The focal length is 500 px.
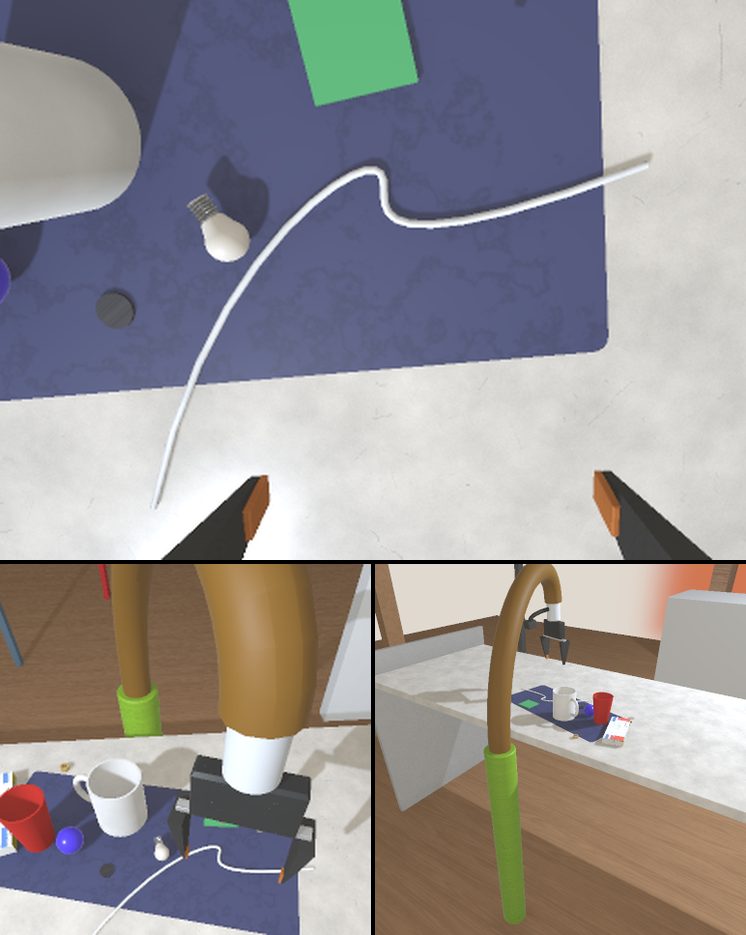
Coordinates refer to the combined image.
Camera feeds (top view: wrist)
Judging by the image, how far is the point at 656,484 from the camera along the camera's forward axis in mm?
286

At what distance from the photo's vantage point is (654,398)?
0.890 feet

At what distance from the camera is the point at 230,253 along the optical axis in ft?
0.854

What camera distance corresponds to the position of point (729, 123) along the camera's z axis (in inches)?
8.89

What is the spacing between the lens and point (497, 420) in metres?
0.288

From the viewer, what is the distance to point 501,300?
0.268 m

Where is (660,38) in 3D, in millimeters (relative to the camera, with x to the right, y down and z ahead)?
(141, -118, 220)

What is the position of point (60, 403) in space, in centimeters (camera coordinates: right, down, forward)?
(-18.0, 7.0, 32.2)

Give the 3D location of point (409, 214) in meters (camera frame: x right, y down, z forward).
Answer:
(0.021, -0.036, 0.261)

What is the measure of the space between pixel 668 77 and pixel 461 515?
0.272 metres

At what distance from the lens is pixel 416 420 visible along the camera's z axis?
11.60 inches

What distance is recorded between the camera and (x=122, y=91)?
26.4 cm

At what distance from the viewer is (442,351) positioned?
280mm
